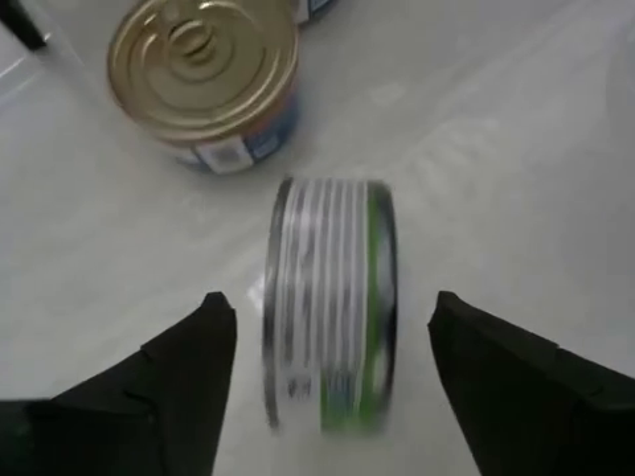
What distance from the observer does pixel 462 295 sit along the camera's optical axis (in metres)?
0.19

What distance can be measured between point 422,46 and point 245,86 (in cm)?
10.4

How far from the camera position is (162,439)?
6.0 centimetres

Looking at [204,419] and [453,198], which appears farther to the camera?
[453,198]

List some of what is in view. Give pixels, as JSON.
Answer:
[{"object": "silver tin", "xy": [328, 317]}]

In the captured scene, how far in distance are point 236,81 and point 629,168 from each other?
0.18 metres

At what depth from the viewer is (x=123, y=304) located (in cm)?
20.2

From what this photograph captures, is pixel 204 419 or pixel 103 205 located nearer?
pixel 204 419

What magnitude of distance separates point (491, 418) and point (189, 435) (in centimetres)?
5.4

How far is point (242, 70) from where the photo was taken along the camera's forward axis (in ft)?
0.59

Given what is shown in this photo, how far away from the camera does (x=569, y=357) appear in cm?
7.2

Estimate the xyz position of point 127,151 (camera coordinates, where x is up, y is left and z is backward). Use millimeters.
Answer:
(46, 102, -224)

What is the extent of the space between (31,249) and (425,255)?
199mm

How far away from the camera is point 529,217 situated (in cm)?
20.0

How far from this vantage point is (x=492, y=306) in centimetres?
19.1

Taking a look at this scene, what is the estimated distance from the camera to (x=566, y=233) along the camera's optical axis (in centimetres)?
19.7

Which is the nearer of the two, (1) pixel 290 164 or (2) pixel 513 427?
(2) pixel 513 427

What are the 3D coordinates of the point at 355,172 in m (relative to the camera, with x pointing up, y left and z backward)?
(0.032, -0.018, -0.212)
